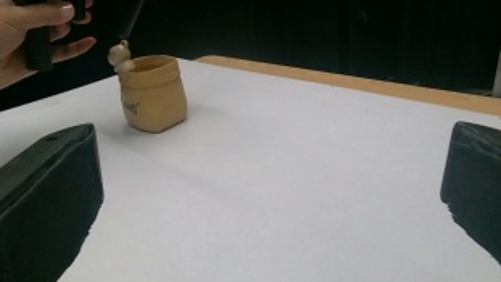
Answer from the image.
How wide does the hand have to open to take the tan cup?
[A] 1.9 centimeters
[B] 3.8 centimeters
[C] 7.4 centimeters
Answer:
[C] 7.4 centimeters
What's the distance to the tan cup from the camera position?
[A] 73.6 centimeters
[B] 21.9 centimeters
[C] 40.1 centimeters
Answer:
[C] 40.1 centimeters
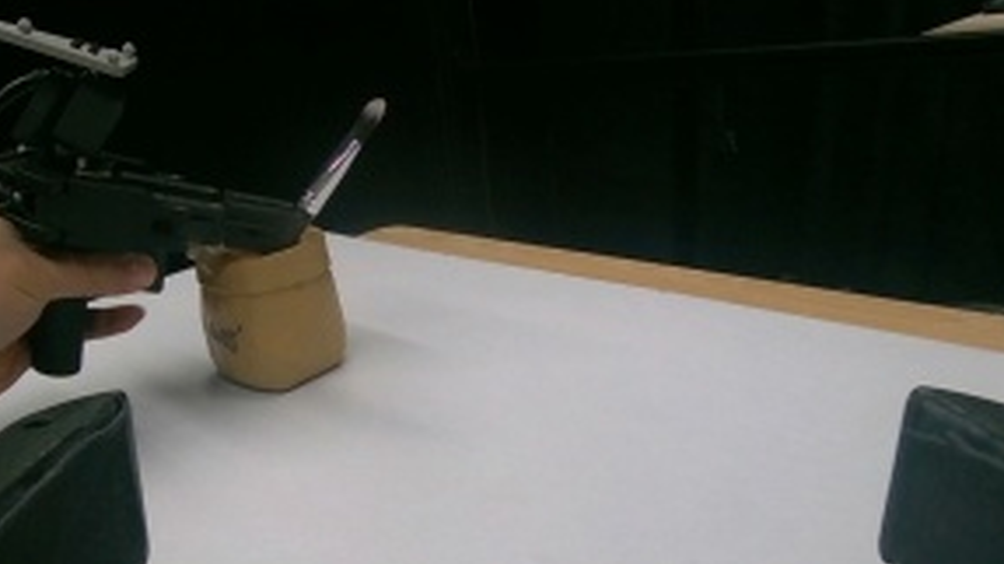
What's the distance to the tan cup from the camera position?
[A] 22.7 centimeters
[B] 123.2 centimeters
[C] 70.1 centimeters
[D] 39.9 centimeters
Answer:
[D] 39.9 centimeters
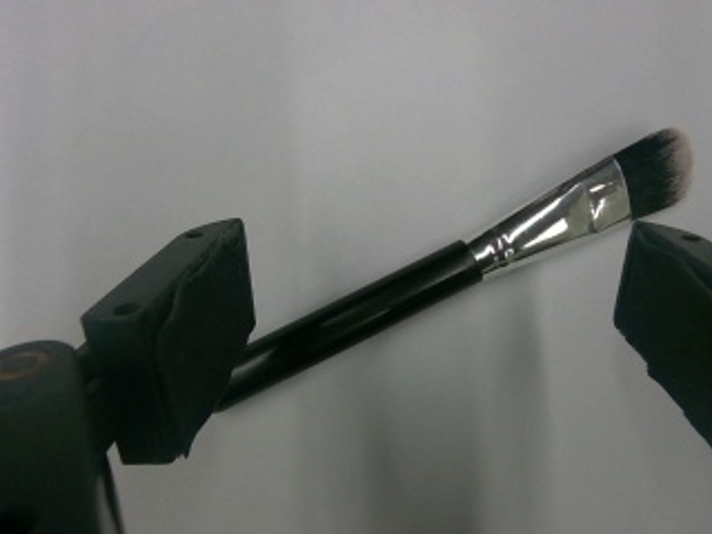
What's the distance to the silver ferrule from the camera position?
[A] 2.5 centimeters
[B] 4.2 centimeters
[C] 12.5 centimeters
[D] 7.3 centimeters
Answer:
[C] 12.5 centimeters
